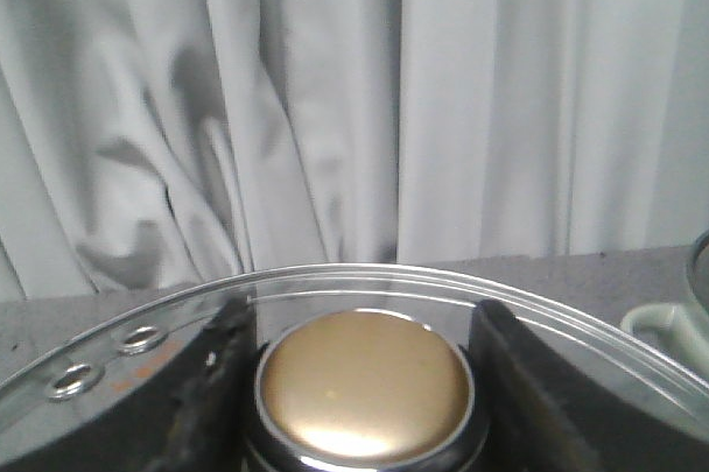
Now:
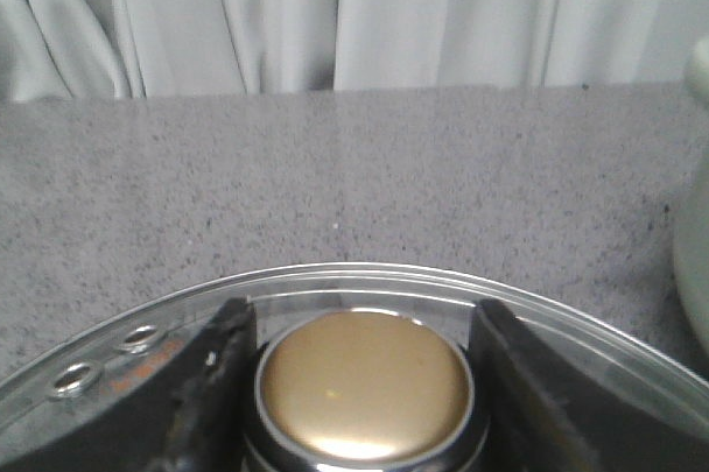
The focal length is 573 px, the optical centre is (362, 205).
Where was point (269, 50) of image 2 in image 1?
[347, 237]
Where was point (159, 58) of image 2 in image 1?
[266, 251]
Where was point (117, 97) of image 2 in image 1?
hidden
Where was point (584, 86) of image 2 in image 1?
[602, 255]
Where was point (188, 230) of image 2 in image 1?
hidden
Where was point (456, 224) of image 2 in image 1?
hidden
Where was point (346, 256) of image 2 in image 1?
hidden
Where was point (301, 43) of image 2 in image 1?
[371, 232]
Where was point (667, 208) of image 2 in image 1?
hidden
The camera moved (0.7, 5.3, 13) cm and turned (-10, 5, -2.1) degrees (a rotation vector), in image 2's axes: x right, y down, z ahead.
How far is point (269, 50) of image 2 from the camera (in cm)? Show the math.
Match in image 1: (347, 237)
Lens distortion: small
Corrected for the turn = (347, 237) rotated by (10, -5, 2.1) degrees = (297, 135)
Shift in y = 135 - 50 = 85 px
Pixels from centre = 135 - 205 = -70 px
Depth = (focal length * move down - pixels from centre * move ahead) / shift = (573 * 5.3 - (-70) * 13) / 85 = (3036.9 - (-910)) / 85 = 3946.9 / 85 = 46.4 cm
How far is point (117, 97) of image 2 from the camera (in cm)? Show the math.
Match in image 1: hidden, so can't triangulate
Estimated depth ≈ 45.8 cm
